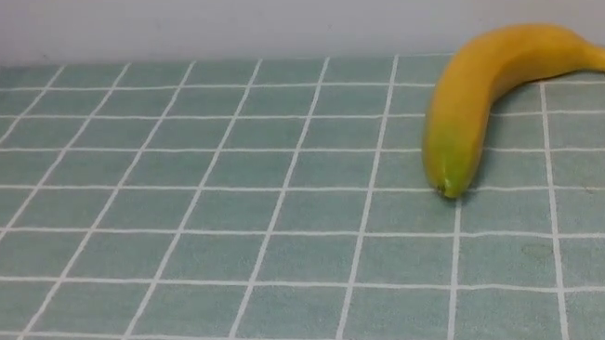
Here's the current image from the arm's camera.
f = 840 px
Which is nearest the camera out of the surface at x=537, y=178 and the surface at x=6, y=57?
the surface at x=537, y=178
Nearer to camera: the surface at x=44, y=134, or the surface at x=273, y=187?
the surface at x=273, y=187
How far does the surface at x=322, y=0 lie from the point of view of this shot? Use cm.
56.8 cm
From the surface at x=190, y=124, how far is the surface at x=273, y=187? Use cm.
9.6 cm
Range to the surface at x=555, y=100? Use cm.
49.5 cm
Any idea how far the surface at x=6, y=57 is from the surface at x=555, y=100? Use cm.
39.0 cm
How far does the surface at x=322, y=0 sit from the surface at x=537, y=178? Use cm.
21.0 cm
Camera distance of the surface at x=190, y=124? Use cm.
52.6 cm
